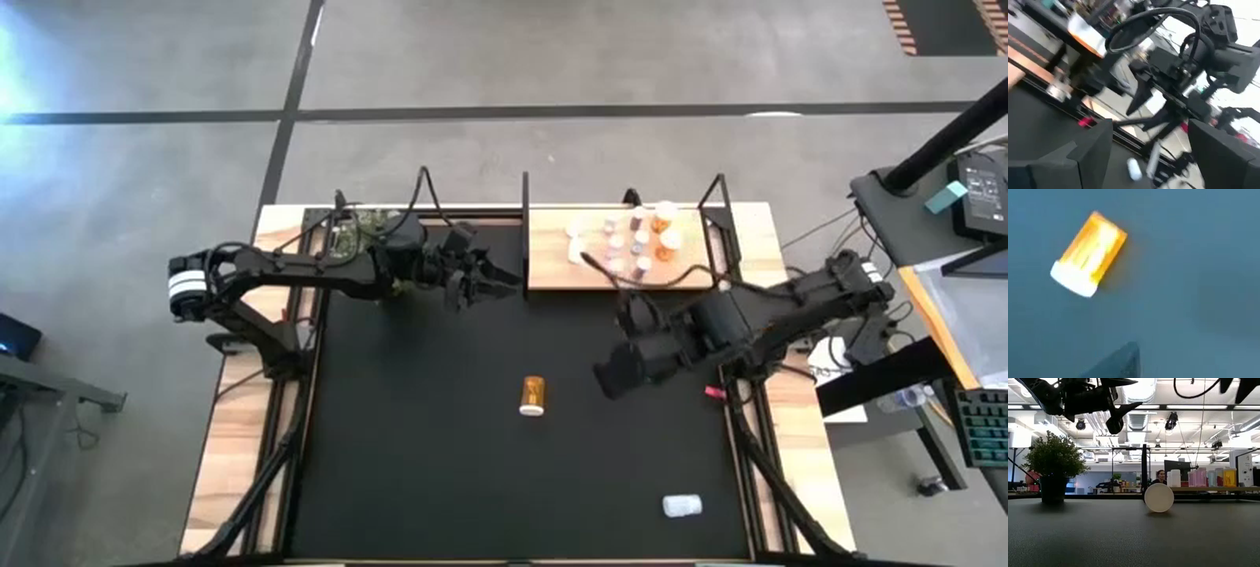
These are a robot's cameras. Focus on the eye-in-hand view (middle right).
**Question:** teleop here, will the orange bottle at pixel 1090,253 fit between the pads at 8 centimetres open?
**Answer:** Yes

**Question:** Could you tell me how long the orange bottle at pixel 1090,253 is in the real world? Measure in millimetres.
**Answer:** 75 millimetres

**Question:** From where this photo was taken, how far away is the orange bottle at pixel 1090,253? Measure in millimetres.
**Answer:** 303 millimetres

